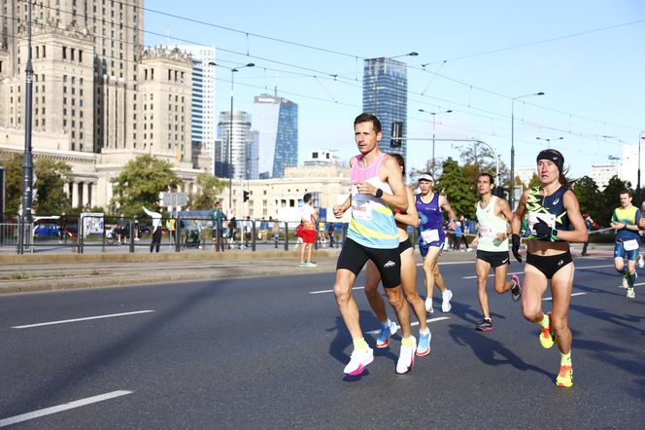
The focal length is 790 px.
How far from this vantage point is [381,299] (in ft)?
22.8

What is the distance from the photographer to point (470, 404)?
5.48 meters

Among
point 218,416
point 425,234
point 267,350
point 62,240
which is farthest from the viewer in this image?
point 62,240

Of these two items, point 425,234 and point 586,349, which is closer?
point 586,349

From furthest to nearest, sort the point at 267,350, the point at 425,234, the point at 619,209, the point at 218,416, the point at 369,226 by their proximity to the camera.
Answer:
1. the point at 619,209
2. the point at 425,234
3. the point at 267,350
4. the point at 369,226
5. the point at 218,416

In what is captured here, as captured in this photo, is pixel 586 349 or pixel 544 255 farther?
pixel 586 349

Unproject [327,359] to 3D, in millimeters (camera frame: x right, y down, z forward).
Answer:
(48, 1295, 7062)

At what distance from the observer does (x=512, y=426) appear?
194 inches

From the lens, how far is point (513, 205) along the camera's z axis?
4488 centimetres

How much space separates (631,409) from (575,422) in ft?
2.10

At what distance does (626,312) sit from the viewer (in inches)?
457

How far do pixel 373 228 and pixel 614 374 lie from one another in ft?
8.20

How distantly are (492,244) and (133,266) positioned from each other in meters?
12.5

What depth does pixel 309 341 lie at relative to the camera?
809 centimetres

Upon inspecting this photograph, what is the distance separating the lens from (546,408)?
545cm

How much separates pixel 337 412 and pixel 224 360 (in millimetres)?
2039

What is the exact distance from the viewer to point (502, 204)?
10109 mm

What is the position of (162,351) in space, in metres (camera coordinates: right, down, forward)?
(-1.50, 1.28, 7.36)

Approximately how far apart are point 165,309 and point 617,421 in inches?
275

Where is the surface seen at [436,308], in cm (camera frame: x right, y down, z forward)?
(169, 139, 1162)

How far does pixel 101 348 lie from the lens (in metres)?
7.45

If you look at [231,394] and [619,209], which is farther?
[619,209]

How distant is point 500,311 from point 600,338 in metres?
2.44
